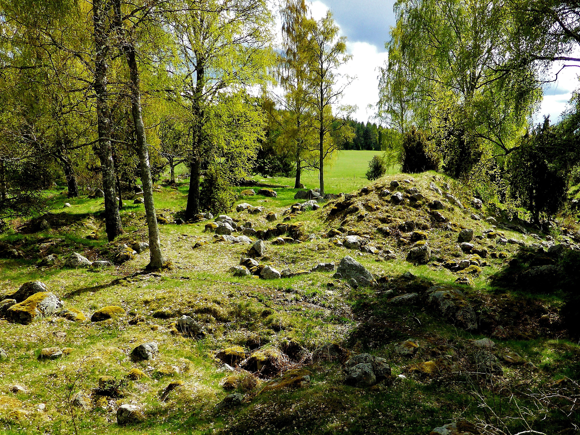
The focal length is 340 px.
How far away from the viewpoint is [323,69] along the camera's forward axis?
30112mm

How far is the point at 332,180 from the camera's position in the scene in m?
43.9

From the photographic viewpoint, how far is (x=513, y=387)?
6344mm

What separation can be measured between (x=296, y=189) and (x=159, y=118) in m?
17.2

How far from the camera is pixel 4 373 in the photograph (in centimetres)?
739

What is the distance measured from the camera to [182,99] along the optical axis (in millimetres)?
19514

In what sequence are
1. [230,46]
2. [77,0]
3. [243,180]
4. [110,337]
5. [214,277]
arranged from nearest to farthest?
1. [110,337]
2. [214,277]
3. [77,0]
4. [230,46]
5. [243,180]

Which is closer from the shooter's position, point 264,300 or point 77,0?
point 264,300

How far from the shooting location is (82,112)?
15.5 meters

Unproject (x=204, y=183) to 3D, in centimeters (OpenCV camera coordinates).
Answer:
(-539, -219, 2325)

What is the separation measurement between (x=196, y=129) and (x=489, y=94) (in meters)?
15.5

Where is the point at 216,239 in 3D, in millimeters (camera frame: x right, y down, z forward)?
(-3537, 1126, 17921)

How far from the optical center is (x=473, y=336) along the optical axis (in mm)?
8852

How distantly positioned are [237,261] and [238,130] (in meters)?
9.21

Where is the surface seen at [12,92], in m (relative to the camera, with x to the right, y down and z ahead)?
(-15.72, -7.21, 22.15)

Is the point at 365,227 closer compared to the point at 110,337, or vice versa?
the point at 110,337

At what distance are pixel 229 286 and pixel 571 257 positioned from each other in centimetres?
967

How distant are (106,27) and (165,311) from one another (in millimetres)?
9071

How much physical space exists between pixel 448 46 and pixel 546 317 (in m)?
22.5

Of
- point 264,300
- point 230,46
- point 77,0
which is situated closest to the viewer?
point 264,300

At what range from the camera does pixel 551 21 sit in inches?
435

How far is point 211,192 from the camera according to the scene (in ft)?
75.5
